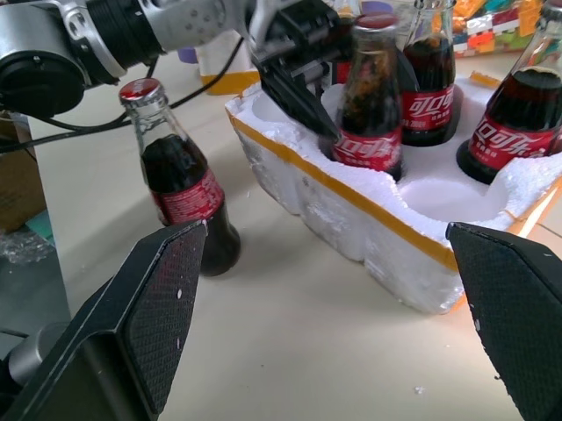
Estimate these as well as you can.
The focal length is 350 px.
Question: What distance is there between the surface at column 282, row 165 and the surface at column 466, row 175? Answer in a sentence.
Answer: I'd say 5.6 inches.

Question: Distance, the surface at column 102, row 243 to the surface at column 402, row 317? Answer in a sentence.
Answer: The distance is about 11.8 inches.

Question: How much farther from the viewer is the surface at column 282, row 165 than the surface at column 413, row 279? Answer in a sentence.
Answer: It's 2.2 inches farther away.

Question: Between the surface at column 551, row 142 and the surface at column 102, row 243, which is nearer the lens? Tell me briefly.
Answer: Looks like the surface at column 551, row 142.

